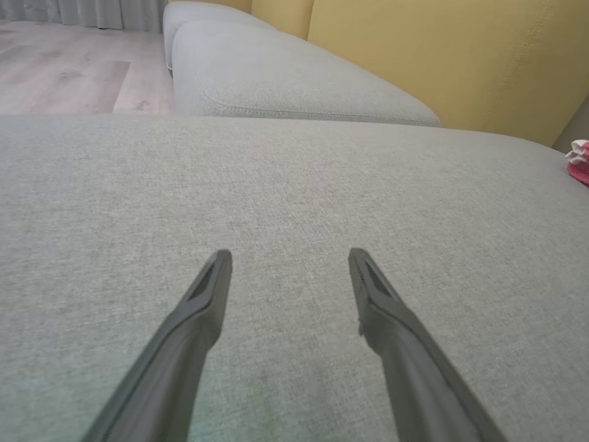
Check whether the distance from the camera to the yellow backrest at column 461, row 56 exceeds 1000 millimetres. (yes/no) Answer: No
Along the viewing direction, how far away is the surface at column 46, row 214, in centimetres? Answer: 15.7
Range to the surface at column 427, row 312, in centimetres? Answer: 15.0
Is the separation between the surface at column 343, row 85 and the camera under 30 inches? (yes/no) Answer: Yes
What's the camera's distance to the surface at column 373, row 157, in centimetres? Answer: 28.5
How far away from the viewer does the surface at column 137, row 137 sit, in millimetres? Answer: 248
